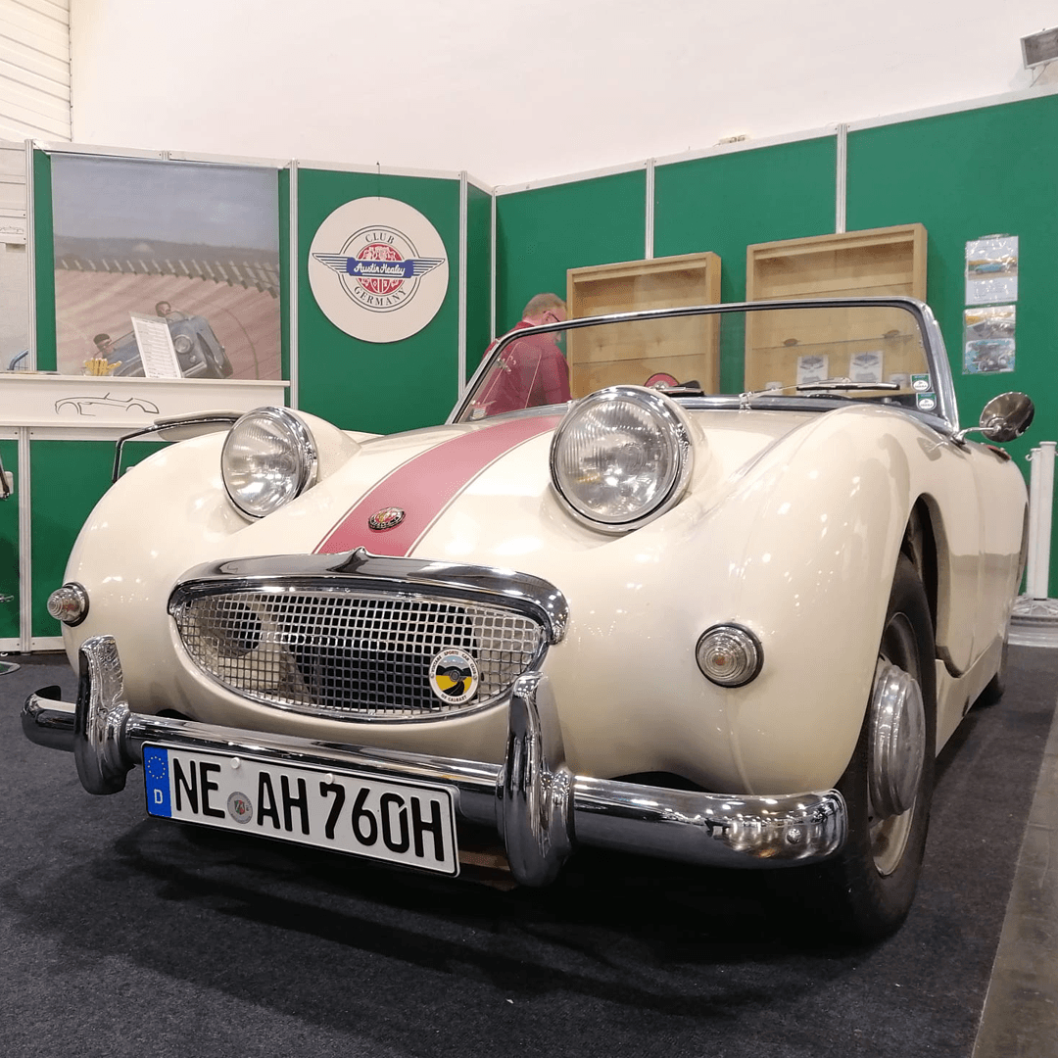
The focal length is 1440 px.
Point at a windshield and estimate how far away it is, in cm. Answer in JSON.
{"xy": [717, 359], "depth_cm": 301.8}
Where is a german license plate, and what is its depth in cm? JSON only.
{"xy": [306, 805], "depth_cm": 209.7}
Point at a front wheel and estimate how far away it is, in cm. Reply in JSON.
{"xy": [888, 778], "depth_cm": 210.0}
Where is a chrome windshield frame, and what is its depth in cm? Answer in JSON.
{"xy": [911, 305], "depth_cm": 300.8}
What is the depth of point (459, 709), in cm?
207.8
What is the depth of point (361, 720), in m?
2.138
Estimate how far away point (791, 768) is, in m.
1.942
